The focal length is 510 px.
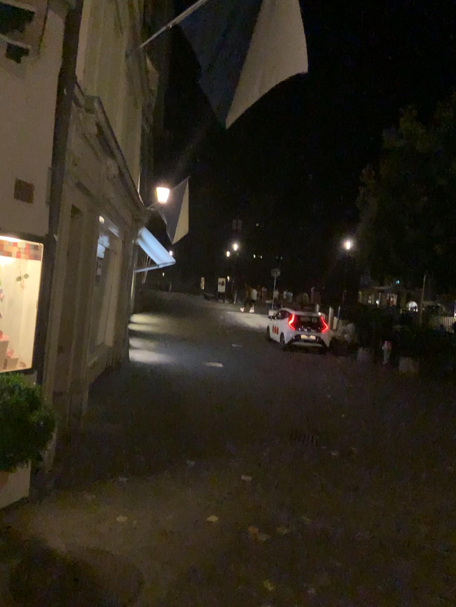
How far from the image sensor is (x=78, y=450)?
4930 millimetres

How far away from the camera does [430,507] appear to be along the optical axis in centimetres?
437

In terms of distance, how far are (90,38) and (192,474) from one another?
408cm

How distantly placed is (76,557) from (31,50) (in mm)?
3178

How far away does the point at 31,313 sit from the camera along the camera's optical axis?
373 centimetres

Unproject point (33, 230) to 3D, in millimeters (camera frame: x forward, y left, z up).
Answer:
(3598, 1381, 477)

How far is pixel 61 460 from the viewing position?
182 inches

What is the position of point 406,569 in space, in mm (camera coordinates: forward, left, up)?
(3281, -1162, -1770)

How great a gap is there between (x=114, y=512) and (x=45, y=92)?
3.04 meters

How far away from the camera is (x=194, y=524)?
3.60 meters

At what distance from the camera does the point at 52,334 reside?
4285 millimetres

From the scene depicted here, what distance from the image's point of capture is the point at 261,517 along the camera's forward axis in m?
3.84

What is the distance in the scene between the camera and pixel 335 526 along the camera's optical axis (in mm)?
3809

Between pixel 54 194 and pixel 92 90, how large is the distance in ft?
4.71

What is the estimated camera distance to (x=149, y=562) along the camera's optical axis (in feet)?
9.91

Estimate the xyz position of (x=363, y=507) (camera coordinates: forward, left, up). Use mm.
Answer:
(4219, -1138, -1761)
